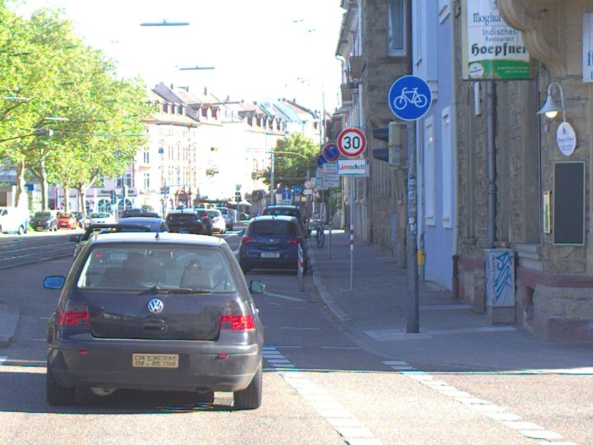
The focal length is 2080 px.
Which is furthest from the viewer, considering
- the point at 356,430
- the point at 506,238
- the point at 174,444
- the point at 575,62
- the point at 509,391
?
the point at 506,238

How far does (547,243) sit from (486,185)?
24.6 ft

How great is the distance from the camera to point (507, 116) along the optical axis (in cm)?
3188

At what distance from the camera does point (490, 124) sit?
3506cm

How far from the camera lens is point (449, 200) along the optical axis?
45098 millimetres

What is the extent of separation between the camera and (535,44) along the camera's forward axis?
25.3 metres

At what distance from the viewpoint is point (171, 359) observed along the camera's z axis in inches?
607

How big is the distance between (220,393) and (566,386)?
17.7 ft

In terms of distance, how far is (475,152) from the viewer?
36613mm

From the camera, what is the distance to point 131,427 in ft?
49.7

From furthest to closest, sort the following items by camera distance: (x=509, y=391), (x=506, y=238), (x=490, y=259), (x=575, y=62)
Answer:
(x=490, y=259) → (x=506, y=238) → (x=575, y=62) → (x=509, y=391)

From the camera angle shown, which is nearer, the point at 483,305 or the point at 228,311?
the point at 228,311

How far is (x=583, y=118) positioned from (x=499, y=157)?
8.56 m

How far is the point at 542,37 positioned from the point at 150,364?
1076 cm

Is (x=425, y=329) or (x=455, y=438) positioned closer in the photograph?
(x=455, y=438)

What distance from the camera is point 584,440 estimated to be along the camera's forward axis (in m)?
14.8

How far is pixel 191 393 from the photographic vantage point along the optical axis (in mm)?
15424

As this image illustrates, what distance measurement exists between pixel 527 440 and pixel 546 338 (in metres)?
11.1

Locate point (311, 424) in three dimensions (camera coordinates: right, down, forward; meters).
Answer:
(0.12, 1.50, 15.66)

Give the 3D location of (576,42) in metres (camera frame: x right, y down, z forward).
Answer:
(3.27, -2.09, 24.53)

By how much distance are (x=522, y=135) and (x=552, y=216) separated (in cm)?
325

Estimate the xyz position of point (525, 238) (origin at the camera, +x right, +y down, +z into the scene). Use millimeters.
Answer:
(3381, 228, 31026)

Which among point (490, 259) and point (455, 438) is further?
point (490, 259)
